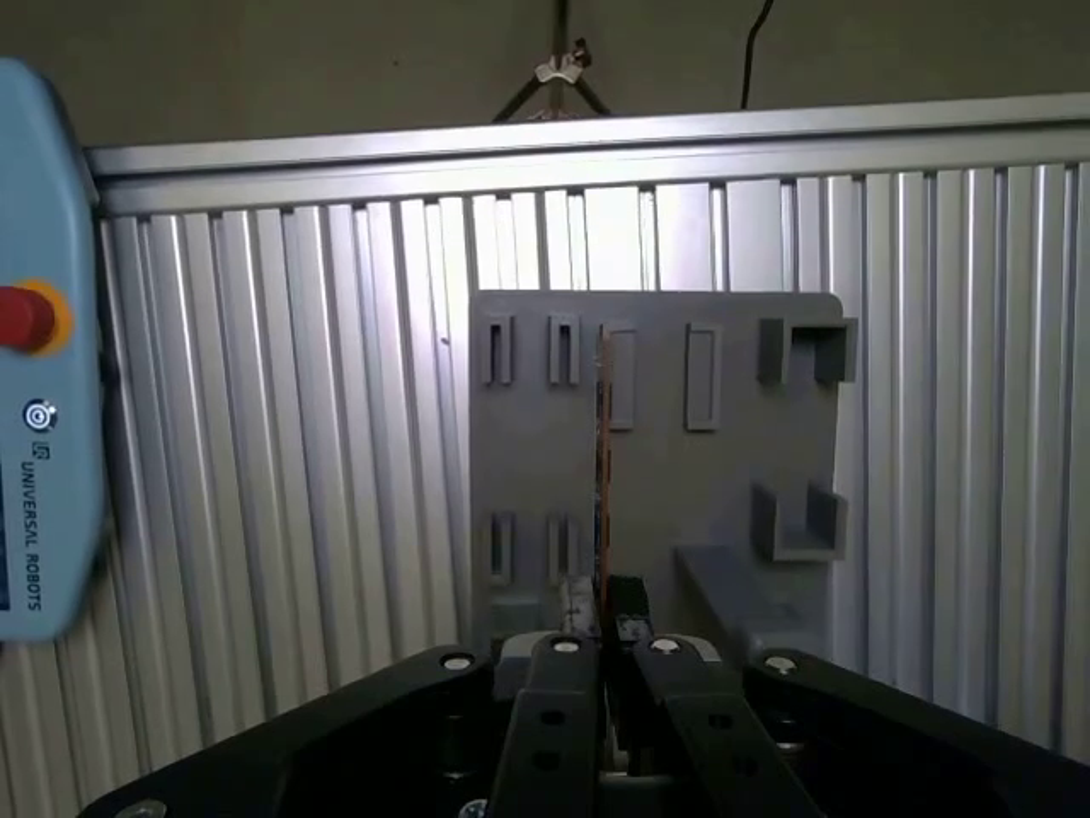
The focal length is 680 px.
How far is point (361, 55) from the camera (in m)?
1.096
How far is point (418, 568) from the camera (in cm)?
38.9
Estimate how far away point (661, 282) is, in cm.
37.3
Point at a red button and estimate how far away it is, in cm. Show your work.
Pixel: (28, 322)
Edge pixels: (27, 290), (27, 351)
Size in the image = 351 - 290 = 61 px
Physical size ~ 2.9 cm
Depth = focal length * physical size / size in the image = 680 * 2.9 / 61 = 32.3 cm
